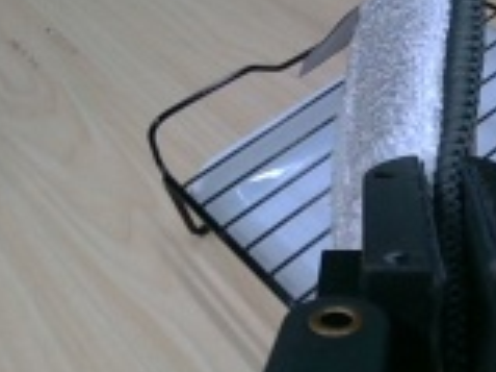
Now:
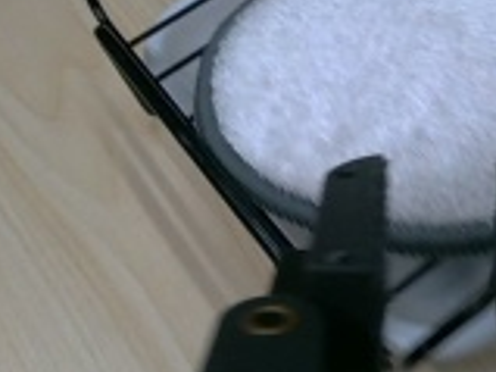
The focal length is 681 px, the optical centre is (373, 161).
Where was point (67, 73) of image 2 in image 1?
[134, 211]
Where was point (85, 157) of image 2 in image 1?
[149, 264]
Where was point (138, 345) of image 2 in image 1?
out of view
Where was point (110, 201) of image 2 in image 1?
[167, 290]
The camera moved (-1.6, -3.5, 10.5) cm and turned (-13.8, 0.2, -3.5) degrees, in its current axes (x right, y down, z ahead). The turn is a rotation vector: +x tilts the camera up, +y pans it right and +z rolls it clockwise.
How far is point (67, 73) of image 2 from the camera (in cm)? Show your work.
In image 1: (134, 211)
Lens distortion: small
With the camera's turn undone = (134, 211) rotated by (13.8, -0.2, 3.5) degrees = (130, 31)
Shift in x = 130 - 67 = 63 px
Pixels from centre = 130 - 373 = -243 px
Depth = (focal length * move right - pixels from centre * move ahead) / shift = (681 * (-1.6) - (-243) * 10.5) / 63 = (-1089.6 - (-2551.5)) / 63 = 1461.9 / 63 = 23.2 cm
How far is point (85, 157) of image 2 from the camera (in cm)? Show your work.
In image 1: (149, 264)
Lens distortion: small
With the camera's turn undone = (149, 264) rotated by (13.8, -0.2, 3.5) degrees = (147, 85)
Shift in y = 85 - 157 = -72 px
Pixels from centre = 85 - 161 = -76 px
Depth = (focal length * move down - pixels from centre * move ahead) / shift = (681 * (-3.5) - (-76) * 10.5) / (-72) = (-2383.5 - (-798)) / (-72) = -1585.5 / (-72) = 22.0 cm
